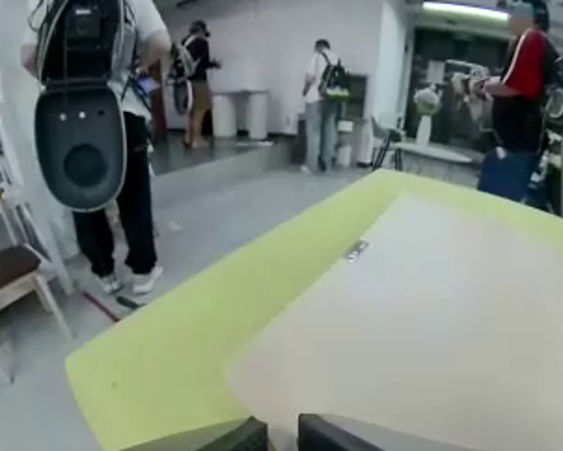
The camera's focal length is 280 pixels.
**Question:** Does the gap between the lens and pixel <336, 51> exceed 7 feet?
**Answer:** yes

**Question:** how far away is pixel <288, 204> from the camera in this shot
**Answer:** about 9 feet

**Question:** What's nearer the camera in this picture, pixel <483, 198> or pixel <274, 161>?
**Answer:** pixel <483, 198>

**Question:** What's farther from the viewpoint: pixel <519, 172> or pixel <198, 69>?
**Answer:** pixel <198, 69>

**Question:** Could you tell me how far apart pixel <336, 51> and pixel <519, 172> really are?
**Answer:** about 11 feet

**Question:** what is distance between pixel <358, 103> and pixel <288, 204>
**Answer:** about 7 feet

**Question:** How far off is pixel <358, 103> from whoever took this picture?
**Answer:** about 13 feet

